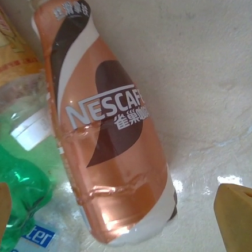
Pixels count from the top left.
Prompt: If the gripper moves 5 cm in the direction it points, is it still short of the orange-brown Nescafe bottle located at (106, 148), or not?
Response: No.

